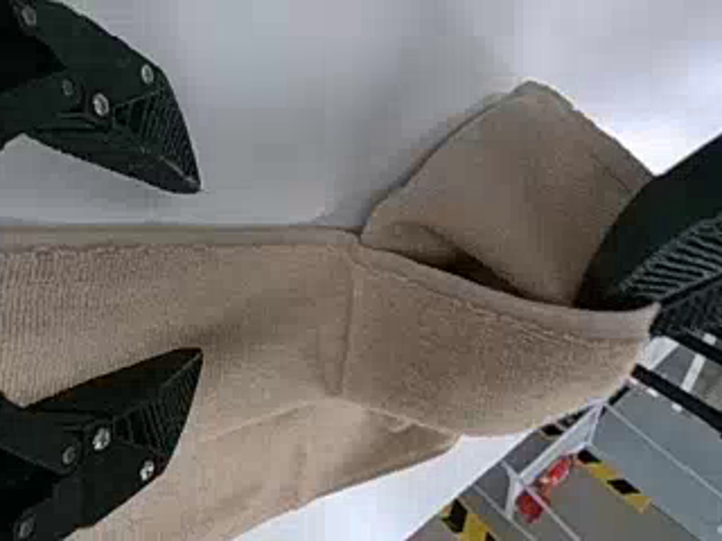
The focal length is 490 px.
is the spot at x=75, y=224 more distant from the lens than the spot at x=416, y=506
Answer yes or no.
no
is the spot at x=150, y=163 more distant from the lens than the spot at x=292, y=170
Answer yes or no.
no
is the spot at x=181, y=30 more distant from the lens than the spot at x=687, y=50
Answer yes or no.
no
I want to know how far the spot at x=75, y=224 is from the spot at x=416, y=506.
about 44.0 centimetres
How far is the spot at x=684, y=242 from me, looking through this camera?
about 15.3 centimetres
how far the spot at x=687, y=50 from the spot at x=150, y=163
about 45.8 centimetres
